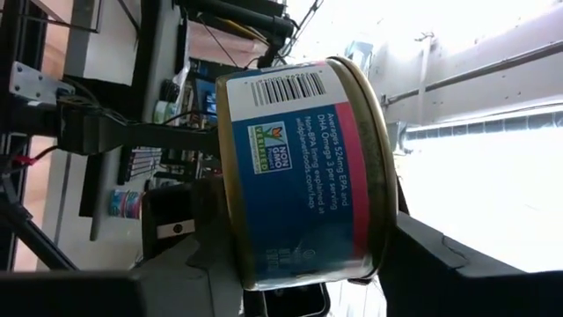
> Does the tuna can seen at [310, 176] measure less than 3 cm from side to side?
No.
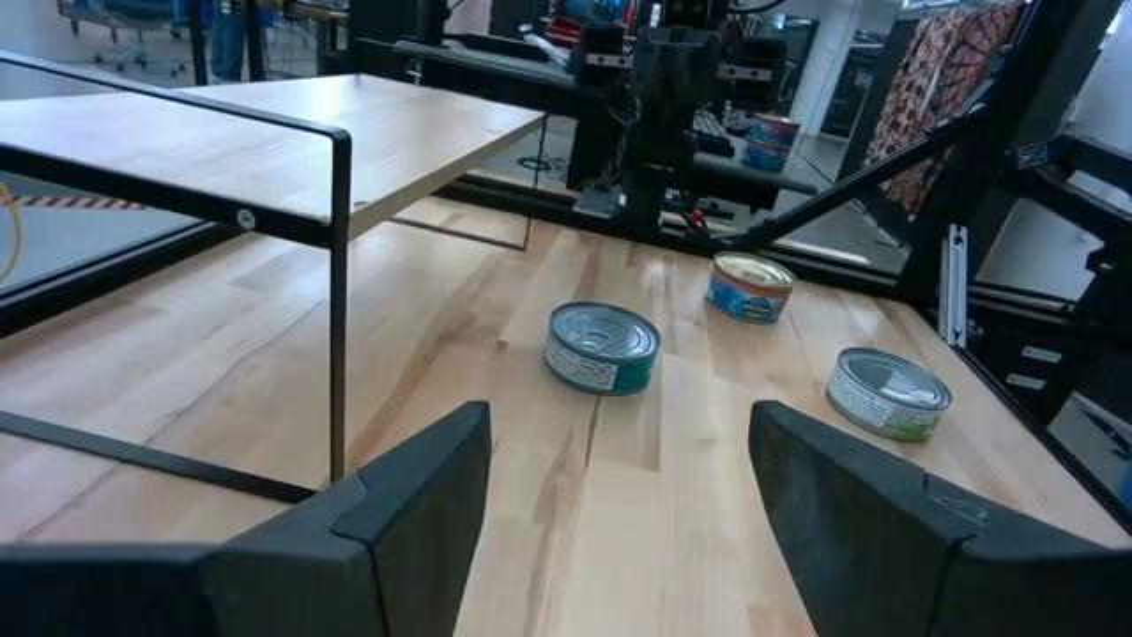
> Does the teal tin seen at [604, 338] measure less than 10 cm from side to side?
Yes.
